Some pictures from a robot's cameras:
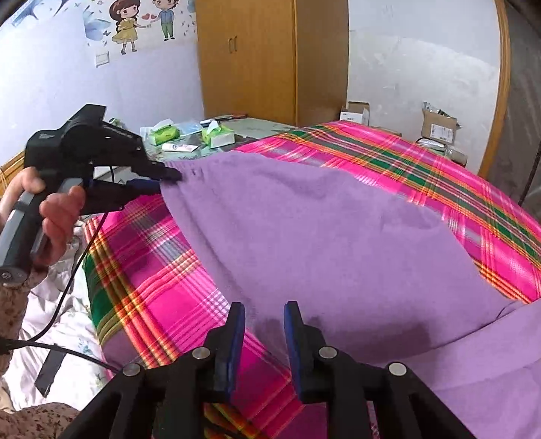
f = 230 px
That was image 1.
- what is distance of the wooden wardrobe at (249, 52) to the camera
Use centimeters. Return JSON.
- {"result_cm": 100.1}
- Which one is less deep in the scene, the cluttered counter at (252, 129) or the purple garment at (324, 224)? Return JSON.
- {"result": "purple garment"}
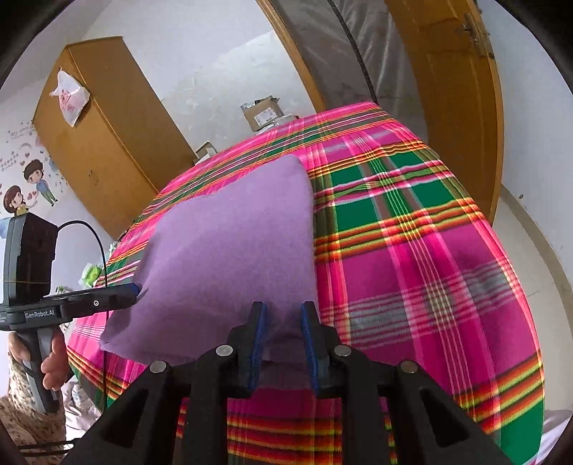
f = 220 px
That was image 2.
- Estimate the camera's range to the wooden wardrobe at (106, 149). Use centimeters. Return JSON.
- {"result_cm": 86.4}
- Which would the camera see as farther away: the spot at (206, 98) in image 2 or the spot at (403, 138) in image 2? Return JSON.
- {"result": "spot at (206, 98) in image 2"}
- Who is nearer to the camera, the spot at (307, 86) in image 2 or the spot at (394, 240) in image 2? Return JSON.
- {"result": "spot at (394, 240) in image 2"}
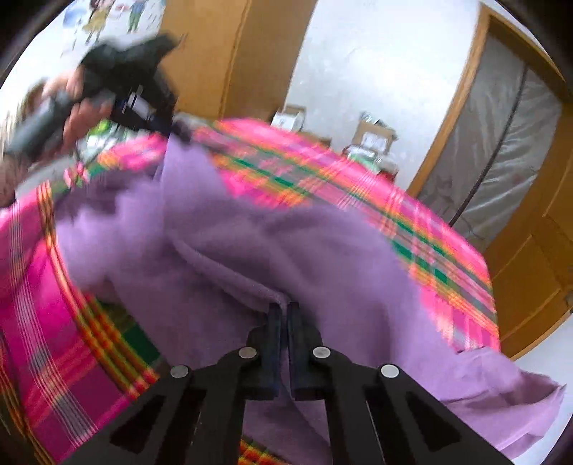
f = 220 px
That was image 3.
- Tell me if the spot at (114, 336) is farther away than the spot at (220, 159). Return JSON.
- {"result": false}
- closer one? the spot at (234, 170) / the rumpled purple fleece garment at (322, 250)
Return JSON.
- {"result": "rumpled purple fleece garment at (322, 250)"}
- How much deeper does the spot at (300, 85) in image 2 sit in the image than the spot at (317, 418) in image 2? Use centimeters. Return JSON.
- {"result_cm": 98.9}
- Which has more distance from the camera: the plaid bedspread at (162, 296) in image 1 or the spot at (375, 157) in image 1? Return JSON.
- {"result": "spot at (375, 157) in image 1"}
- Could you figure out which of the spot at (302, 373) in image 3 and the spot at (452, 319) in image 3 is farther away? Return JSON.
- {"result": "spot at (452, 319) in image 3"}
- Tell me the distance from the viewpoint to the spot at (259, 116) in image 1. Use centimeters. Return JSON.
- {"result_cm": 121.2}
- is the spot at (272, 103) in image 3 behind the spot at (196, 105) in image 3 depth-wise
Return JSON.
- {"result": true}
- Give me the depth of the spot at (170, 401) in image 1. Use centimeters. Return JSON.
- {"result_cm": 4.6}
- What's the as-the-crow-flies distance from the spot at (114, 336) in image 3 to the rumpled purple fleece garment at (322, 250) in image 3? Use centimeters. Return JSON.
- {"result_cm": 17.3}
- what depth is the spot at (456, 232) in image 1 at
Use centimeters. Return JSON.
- {"result_cm": 24.9}
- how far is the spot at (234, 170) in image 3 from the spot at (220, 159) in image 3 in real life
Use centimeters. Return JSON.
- {"result_cm": 4.2}
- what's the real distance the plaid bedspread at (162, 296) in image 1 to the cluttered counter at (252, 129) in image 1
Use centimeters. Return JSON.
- {"result_cm": 96.0}
